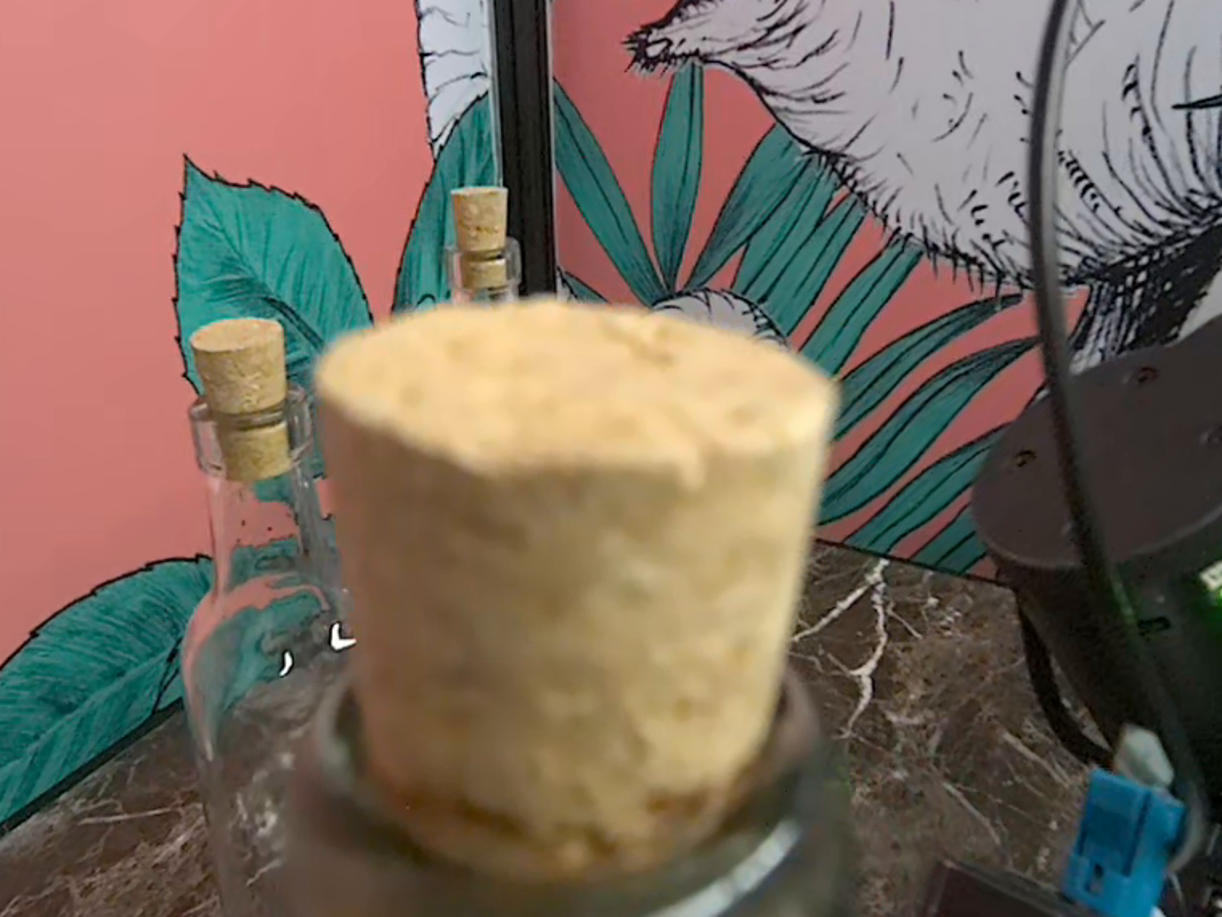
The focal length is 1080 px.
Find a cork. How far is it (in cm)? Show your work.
Position in the image: (238, 347)
Edge pixels: (235, 319), (246, 480)
Size in pixels = sqrt((246 - 235)^2 + (480 - 319)^2) = 161 px
Real size: about 3.9 cm
Distance from the camera = focal length * real size / size in pixels = 1080 * 3.9 / 161 = 26.2 cm
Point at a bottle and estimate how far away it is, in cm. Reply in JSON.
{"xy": [270, 641], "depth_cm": 28.5}
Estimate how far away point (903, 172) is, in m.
0.711
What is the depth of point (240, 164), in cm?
63.5
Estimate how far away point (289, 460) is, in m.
0.285
